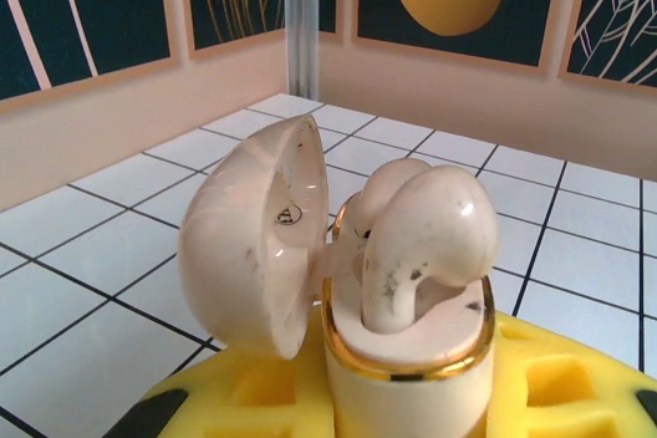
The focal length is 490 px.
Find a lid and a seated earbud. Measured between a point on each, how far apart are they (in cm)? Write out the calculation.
Lid: at (254, 227), depth ≈ 5.5 cm
Seated earbud: at (437, 230), depth ≈ 5.8 cm
Gap across the image ≈ 2.1 cm
Depth gap = 5.8 − 5.5 = 0.3 cm
Total distance = √(gap across the image² + depth gap²) = √(2.1² + 0.3²) = 2.1 cm
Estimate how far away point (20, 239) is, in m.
0.459
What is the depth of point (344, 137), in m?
0.724
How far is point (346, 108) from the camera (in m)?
0.906
